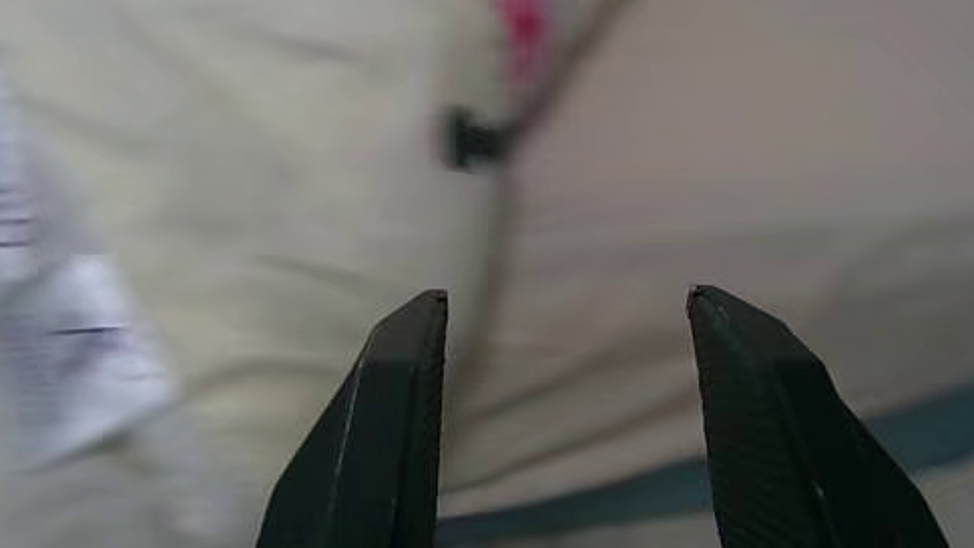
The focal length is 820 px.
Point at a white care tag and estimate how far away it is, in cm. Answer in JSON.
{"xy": [83, 368], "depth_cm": 17.7}
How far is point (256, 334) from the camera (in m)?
0.19
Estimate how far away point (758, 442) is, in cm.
8.5
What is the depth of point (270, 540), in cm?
7.1
